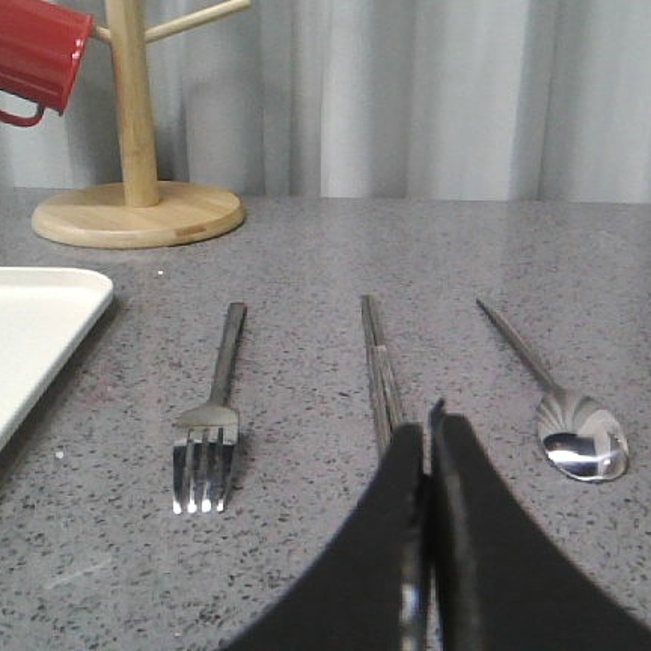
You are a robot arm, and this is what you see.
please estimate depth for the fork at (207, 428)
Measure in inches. I'd estimate 11.5 inches.
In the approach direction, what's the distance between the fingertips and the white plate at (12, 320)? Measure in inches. 10.4 inches along the approach axis.
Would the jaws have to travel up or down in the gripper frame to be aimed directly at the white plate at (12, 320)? Move down.
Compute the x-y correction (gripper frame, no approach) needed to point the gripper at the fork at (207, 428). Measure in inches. It's 3.4 inches left and 3.5 inches down.
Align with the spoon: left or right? Right, that's it.
